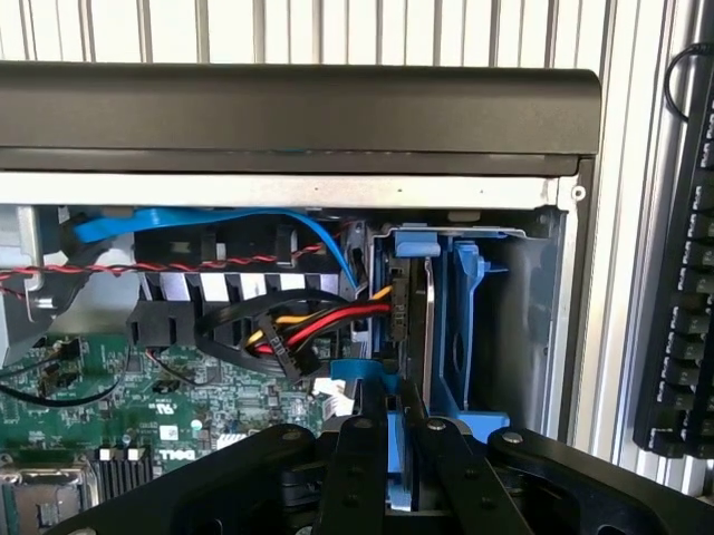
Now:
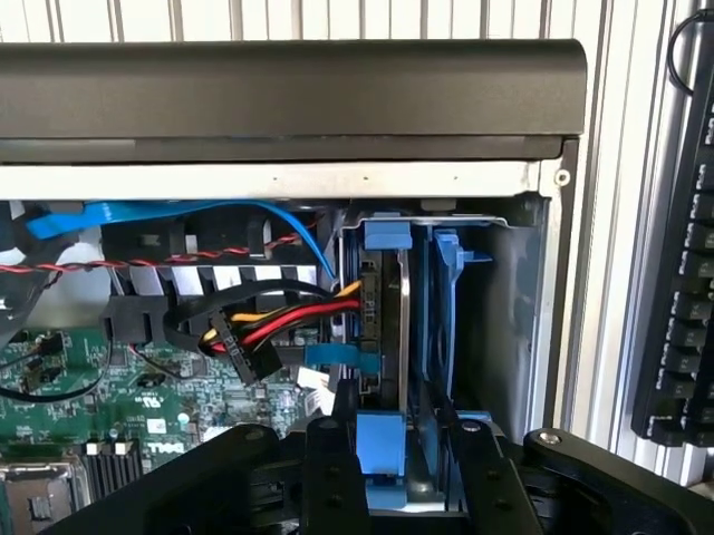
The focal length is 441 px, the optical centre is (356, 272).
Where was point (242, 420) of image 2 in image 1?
[254, 427]
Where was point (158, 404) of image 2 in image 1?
[172, 410]
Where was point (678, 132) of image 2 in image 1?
[675, 155]
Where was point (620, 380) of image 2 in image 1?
[622, 391]
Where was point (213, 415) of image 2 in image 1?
[225, 422]
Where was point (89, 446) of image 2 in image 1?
[103, 451]
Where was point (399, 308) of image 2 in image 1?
[425, 312]
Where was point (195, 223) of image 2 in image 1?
[226, 231]
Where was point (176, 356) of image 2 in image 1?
[191, 363]
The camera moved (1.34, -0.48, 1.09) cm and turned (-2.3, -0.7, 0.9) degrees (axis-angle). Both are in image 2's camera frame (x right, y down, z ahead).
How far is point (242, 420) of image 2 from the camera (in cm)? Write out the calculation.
Same point in image 1: (254, 427)
Lens distortion: small
Without the rotation = (254, 427) rotated by (2.3, 0.7, -0.9) degrees = (263, 408)
Parallax in x = 263 - 242 = 21 px
Pixels from centre = 263 - 356 = -93 px
Depth = (focal length × move right - pixels from centre × move ahead) / parallax = (441 × 1.34 - (-93) × 1.09) / 21 = (590.94 - (-101.37)) / 21 = 692.31 / 21 = 33.0 cm
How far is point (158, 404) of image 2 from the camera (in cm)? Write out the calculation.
Same point in image 1: (172, 410)
Lens distortion: small
Without the rotation = (172, 410) rotated by (2.3, 0.7, -0.9) degrees = (182, 393)
Parallax in x = 182 - 158 = 24 px
Pixels from centre = 182 - 356 = -174 px
Depth = (focal length × move right - pixels from centre × move ahead) / parallax = (441 × 1.34 - (-174) × 1.09) / 24 = (590.94 - (-189.66)) / 24 = 780.6 / 24 = 32.5 cm
